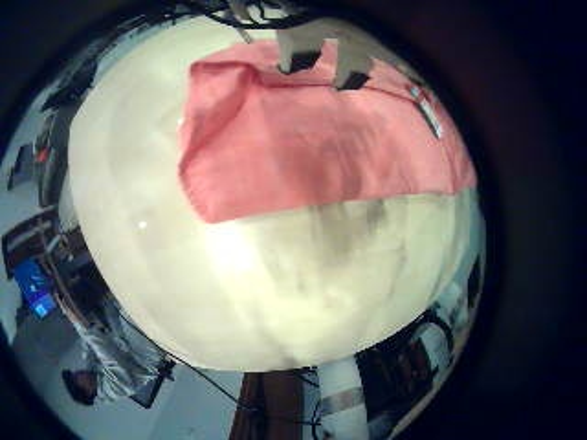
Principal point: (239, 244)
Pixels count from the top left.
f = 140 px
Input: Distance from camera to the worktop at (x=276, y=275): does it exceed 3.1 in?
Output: Yes.
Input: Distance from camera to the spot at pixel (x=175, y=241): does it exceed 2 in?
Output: Yes.
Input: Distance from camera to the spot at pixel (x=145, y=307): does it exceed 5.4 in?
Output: Yes.
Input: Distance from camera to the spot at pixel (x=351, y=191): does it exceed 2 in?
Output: Yes.
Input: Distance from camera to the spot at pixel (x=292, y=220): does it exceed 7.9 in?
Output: No.
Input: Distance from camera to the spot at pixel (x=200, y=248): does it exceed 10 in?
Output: No.
